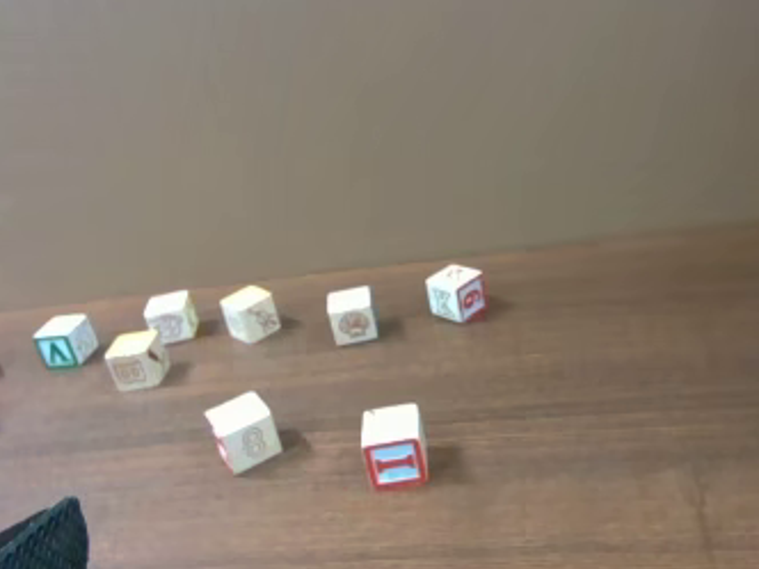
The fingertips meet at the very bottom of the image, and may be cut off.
Estimate how much forward motion is left before the fingertips come level with the white cube at [241, 421]. Use a full sentence. -> Along where the gripper points, the separation between its tips and the white cube at [241, 421] is 26.7 centimetres.
How far to the left or right of where the gripper is pointing is the red-marked cube at [394, 439]? Use a full sentence. -> Lining my fingers up with the red-marked cube at [394, 439] takes a sideways move of 2.7 centimetres left.
Sideways move to line up with the white cube at [241, 421], please. Use a full sentence. -> The sideways correction needed to align the end effector with the white cube at [241, 421] is 11.5 centimetres left.
How far forward must the end effector still travel before its fingertips come level with the red-marked cube at [394, 439]? Use a full sentence. -> To be level with the red-marked cube at [394, 439], the gripper must still advance 23.4 centimetres.
